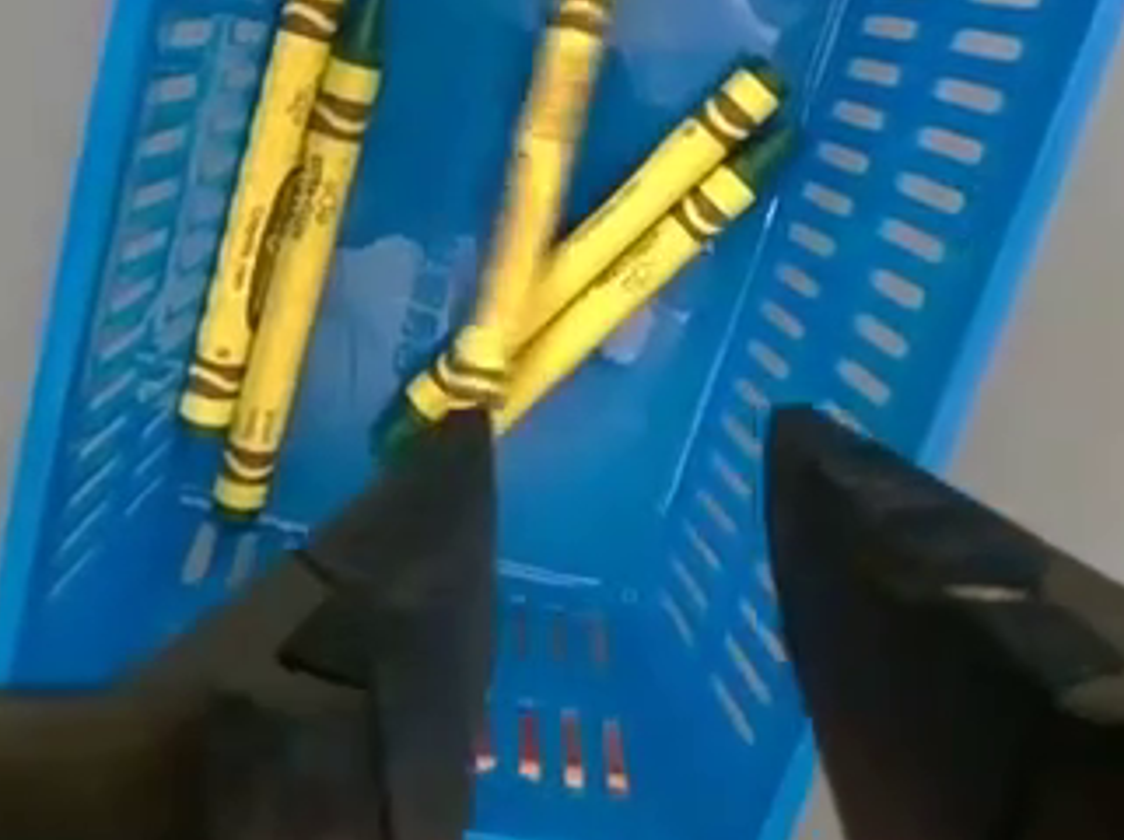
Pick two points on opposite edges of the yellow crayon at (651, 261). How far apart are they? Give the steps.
Actual size ≈ 6.4 cm
Endpoints: (505, 398), (789, 133)
Size in pixels = sqrt((789 - 505)^2 + (398 - 133)^2) = 388 px
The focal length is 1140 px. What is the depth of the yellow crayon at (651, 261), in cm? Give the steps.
Depth = focal length * actual size / size in pixels = 1140 * 6.4 / 388 = 18.8 cm
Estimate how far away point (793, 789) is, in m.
0.159
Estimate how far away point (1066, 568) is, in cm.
7.2
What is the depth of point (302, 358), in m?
0.193
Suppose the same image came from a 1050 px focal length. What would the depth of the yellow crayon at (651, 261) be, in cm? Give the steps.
Depth = focal length * actual size / size in pixels = 1050 * 6.4 / 388 = 17.3 cm
